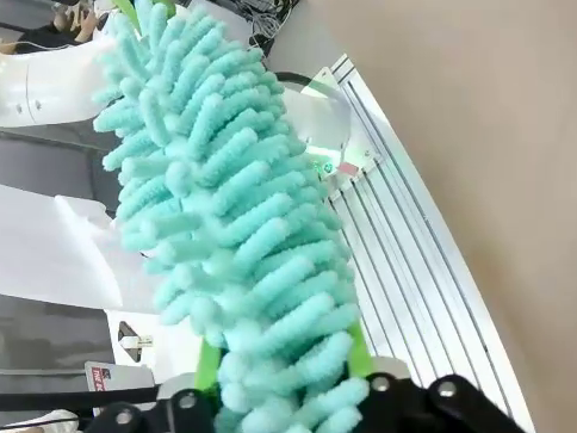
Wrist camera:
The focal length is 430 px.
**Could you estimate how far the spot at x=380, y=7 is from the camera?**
Roughly 22.3 inches.

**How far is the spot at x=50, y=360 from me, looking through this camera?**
Roughly 84.8 inches.

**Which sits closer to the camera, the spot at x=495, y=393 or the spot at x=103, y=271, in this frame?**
That would be the spot at x=495, y=393.

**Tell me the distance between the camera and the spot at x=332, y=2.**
About 25.3 inches.

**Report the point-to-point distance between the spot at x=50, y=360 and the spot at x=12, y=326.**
Close to 12.3 inches.

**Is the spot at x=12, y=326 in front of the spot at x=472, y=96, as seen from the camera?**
no

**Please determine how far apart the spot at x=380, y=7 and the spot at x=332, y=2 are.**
About 4.3 inches.

